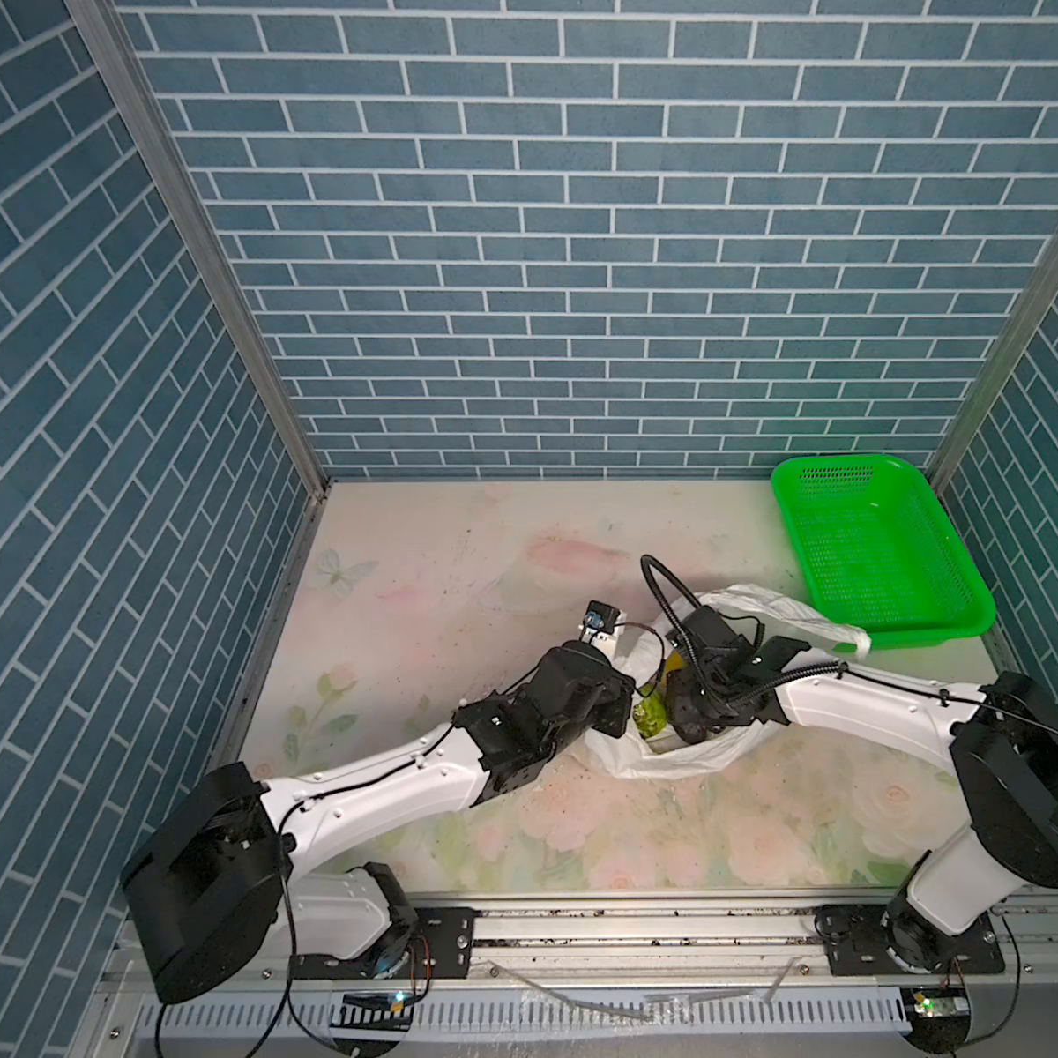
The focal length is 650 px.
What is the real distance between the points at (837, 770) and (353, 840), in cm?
65.4
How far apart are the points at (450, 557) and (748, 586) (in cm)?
52.6
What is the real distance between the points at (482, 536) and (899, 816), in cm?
77.3
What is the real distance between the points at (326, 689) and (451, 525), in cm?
35.2
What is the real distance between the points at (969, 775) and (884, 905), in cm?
31.6
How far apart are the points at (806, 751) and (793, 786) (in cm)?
5.5
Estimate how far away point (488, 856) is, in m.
0.816
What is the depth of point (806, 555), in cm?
101.9
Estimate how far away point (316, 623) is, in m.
1.041
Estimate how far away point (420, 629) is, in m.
1.028
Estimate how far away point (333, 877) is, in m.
0.596
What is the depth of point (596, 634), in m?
0.708
